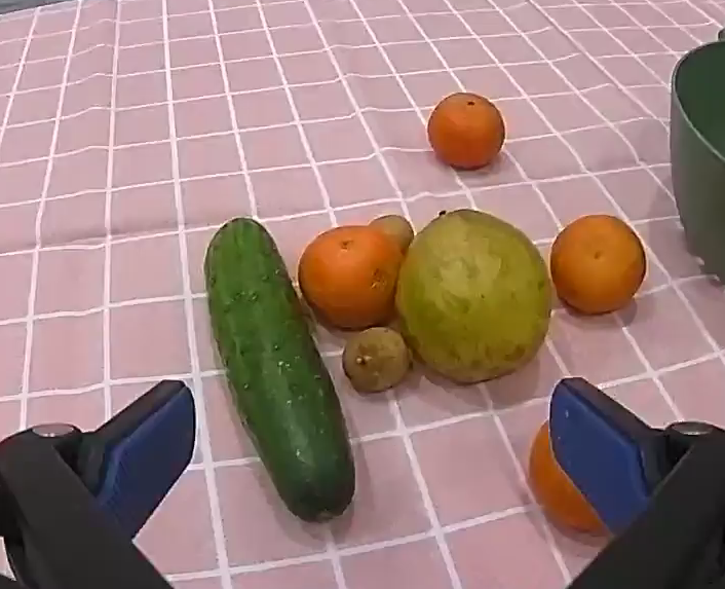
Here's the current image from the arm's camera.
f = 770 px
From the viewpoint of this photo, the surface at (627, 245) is 33.7 cm away.
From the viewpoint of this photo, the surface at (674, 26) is 59.2 cm away.
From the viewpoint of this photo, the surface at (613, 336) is 34.4 cm away.
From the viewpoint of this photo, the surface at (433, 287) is 29.6 cm away.
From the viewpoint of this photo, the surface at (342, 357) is 33.5 cm away.
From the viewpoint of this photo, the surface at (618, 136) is 46.2 cm away.
